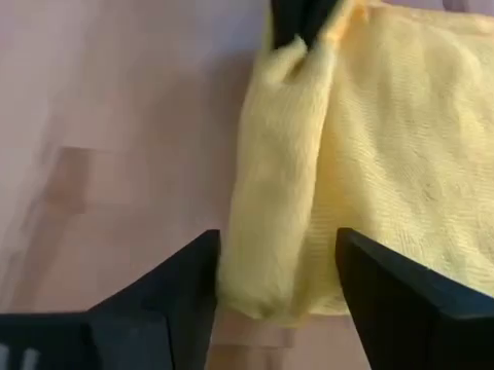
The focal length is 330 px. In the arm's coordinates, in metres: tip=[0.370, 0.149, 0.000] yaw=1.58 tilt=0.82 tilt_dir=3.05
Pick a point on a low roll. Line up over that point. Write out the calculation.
Low roll: at (275, 185)
Where the gripper would land: (278, 243)
Error right in the image ~ -0.002 m
Error up in the image ~ 0.015 m
Image right, in the arm's axes = (cos(yaw), sin(yaw)) = (cos(1.58), sin(1.58)) = (-0.009, 1.000)
Image up, in the arm's axes = (-sin(yaw), cos(yaw)) = (-1.000, -0.009)
Move = error right * image right + error up * image up = -0.002 * (-0.009, 1.000) + 0.015 * (-1.000, -0.009) = (-0.015, -0.002) m
Goal = tip + move = (0.370, 0.149) + (-0.015, -0.002) = (0.355, 0.147) m
Length of the move = sqrt((-0.015)**2 + (-0.002)**2) = 0.015 m
Lined up already (within 0.02 m)? 0.015 < 0.02, so yes
